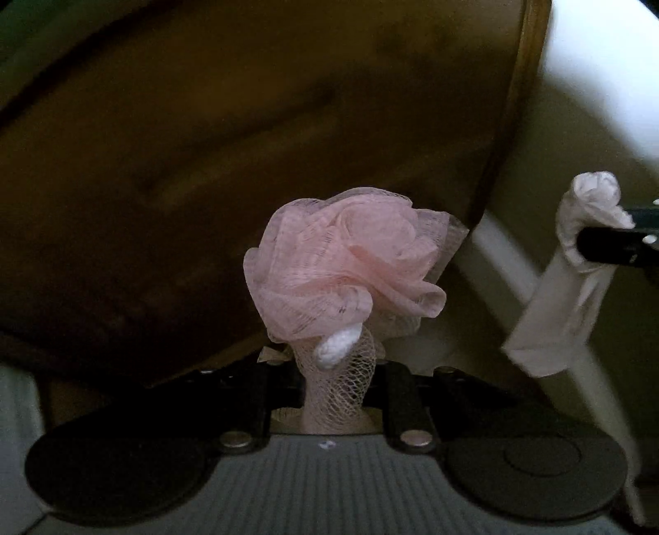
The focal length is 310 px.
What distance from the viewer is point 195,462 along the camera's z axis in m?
0.051

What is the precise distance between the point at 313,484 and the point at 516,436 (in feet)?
0.160

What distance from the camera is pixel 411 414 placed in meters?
0.072

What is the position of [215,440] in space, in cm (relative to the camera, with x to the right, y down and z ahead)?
(-2.7, 3.9, 6.0)

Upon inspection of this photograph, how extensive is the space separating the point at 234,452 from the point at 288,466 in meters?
0.013

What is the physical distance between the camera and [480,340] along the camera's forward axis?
479 mm

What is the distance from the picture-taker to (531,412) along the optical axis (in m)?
0.065

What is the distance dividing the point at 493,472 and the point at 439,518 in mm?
17

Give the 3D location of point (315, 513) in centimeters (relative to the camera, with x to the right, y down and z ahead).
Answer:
(-0.3, 4.2, 4.2)

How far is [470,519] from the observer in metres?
0.037

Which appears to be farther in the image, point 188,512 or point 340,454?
point 340,454

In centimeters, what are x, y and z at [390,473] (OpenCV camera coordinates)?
(1.2, 4.0, 5.2)

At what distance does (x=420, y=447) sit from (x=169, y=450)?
0.183 feet

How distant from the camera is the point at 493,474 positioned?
0.153ft

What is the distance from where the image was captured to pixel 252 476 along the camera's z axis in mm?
50

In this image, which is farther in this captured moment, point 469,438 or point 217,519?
point 469,438

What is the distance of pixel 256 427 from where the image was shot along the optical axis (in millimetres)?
66

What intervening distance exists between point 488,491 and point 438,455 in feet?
0.051

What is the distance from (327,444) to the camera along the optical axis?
0.202ft

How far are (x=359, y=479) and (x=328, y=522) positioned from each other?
13 millimetres

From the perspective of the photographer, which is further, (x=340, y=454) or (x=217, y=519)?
(x=340, y=454)
